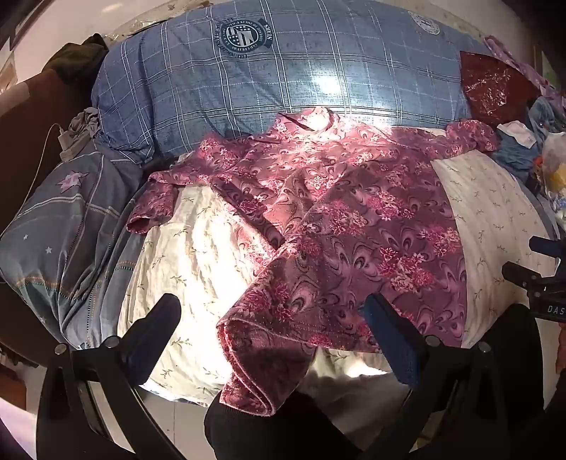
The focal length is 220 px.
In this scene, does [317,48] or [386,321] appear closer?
[386,321]

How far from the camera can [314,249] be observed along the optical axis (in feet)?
0.696

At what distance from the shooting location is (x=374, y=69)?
415 mm

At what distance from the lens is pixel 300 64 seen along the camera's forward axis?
430mm

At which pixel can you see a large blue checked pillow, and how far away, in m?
(283,70), 0.438 m

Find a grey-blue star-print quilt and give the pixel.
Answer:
[60, 230]

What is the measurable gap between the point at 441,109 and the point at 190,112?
72.6 cm

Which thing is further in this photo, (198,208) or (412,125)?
(412,125)

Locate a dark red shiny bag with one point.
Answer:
(491, 85)

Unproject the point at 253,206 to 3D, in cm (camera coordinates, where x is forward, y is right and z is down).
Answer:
(29.3, -2.9, -3.7)

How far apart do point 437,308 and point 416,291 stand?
1.28 inches

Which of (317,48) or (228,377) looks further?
(317,48)

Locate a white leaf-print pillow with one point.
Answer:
[191,254]

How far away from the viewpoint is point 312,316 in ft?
0.599

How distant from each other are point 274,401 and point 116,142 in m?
0.681

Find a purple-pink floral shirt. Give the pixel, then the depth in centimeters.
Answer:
(339, 219), 24.7 centimeters

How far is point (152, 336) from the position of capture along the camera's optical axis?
7.1cm

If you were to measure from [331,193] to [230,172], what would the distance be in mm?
175

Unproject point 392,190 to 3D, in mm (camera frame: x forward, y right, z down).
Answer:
(284, 173, -63)

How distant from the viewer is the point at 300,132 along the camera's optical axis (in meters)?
0.458

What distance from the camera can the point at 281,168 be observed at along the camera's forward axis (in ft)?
1.205

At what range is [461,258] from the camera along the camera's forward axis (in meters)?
0.198
